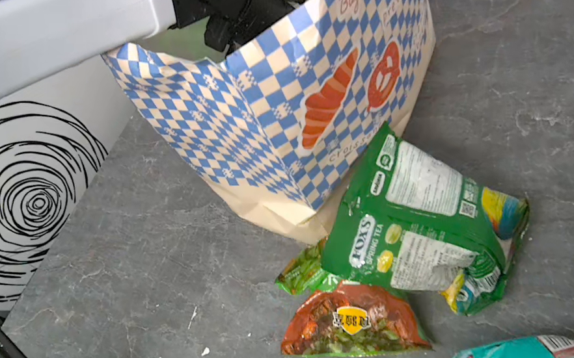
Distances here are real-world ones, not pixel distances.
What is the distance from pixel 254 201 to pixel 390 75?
6.21 inches

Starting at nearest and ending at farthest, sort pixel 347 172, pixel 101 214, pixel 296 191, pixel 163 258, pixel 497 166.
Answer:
pixel 296 191, pixel 347 172, pixel 497 166, pixel 163 258, pixel 101 214

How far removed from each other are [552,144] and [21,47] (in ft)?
1.489

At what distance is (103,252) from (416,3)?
0.510 m

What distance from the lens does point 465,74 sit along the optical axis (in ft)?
1.672

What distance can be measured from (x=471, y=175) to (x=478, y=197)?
3.56 inches

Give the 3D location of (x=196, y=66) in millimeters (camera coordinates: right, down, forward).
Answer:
(-61, -69, 285)

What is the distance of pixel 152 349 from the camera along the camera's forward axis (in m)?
0.506

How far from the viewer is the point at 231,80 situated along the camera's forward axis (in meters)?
0.281

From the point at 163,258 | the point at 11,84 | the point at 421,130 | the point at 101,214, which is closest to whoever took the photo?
the point at 11,84

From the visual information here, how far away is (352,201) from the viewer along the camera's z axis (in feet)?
1.127

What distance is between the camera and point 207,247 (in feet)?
1.789

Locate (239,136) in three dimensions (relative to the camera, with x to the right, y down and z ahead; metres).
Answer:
(-0.037, -0.029, 0.329)

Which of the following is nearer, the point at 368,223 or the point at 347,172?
the point at 368,223

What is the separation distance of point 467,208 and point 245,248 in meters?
0.261

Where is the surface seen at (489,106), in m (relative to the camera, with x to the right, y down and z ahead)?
(0.212, -0.071, 0.478)

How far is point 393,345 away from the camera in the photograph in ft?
1.197

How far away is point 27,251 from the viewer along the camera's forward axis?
2.357 feet

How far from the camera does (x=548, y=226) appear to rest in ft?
1.305

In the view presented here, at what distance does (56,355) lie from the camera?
22.27 inches

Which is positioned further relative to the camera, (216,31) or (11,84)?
(216,31)

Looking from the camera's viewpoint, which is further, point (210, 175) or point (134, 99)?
point (210, 175)

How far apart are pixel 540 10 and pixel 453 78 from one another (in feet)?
0.375
